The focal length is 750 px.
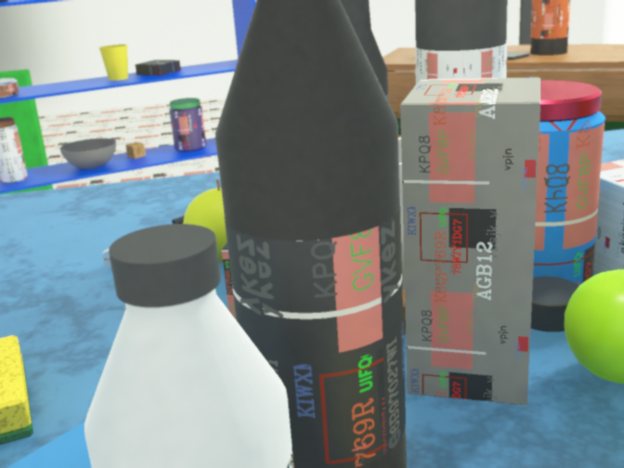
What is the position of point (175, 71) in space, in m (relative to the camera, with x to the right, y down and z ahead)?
(-0.345, -0.411, 1.894)

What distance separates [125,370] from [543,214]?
38.7cm

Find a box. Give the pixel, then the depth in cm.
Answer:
(470, 235), 40.2 cm

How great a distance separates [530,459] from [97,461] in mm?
252

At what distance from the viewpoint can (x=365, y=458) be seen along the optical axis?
0.330 metres

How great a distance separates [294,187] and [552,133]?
285mm

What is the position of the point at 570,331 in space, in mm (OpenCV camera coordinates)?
(153, 57, 440)

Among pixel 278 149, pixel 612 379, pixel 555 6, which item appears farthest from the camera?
pixel 555 6

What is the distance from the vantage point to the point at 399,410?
1.117 feet

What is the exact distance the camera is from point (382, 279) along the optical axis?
1.006 ft

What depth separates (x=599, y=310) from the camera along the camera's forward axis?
16.62 inches

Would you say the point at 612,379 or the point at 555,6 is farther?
the point at 555,6

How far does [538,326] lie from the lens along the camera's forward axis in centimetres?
50.8

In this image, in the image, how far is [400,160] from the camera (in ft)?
1.903

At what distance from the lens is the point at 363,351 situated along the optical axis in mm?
311

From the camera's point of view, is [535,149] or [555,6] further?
[555,6]

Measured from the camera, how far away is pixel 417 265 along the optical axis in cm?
41.7

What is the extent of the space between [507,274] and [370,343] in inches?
4.94
